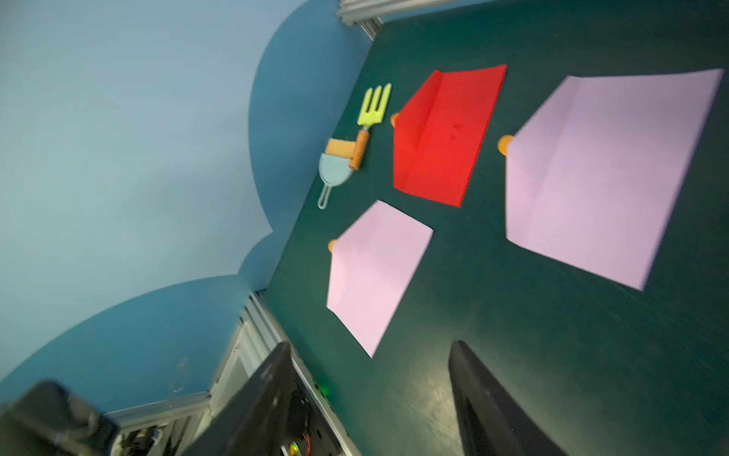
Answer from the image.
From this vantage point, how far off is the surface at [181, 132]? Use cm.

47.8 centimeters

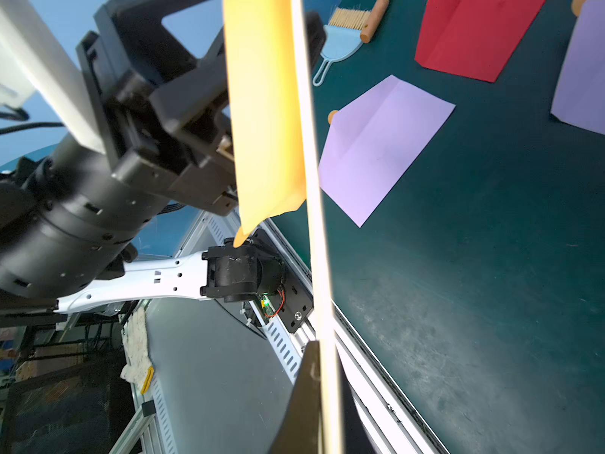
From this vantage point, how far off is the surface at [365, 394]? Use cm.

37.0 centimeters

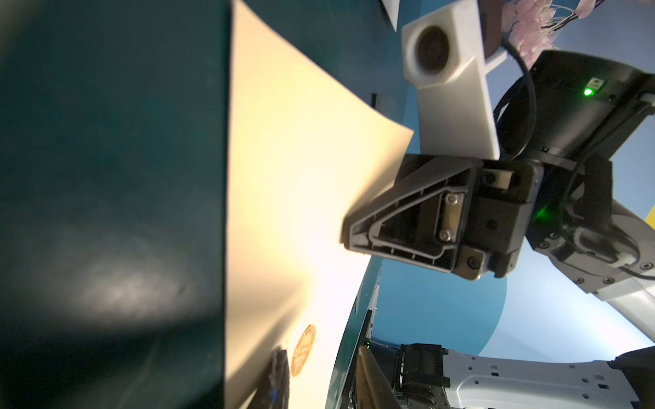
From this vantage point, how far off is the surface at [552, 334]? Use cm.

58.4 centimeters

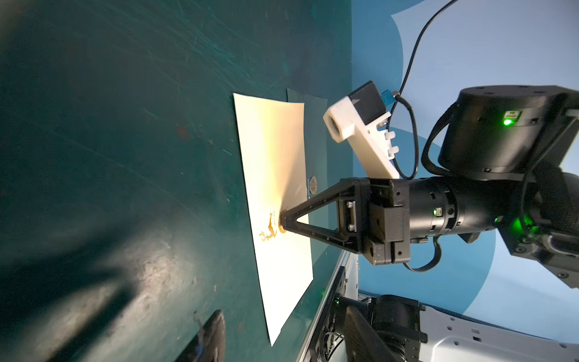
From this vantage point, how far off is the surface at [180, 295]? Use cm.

11.6 centimeters

